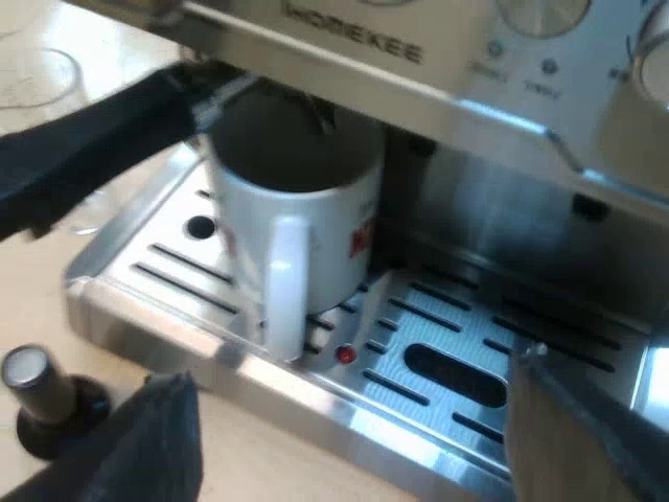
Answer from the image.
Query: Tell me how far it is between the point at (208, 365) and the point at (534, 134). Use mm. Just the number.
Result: 227
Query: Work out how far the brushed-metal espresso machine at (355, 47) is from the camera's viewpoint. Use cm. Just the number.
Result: 16.8
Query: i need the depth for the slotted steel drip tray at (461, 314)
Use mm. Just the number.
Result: 352
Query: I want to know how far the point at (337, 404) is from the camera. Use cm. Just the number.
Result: 31.9
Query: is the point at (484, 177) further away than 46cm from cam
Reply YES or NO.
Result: NO
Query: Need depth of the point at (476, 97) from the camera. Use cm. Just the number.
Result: 16.4
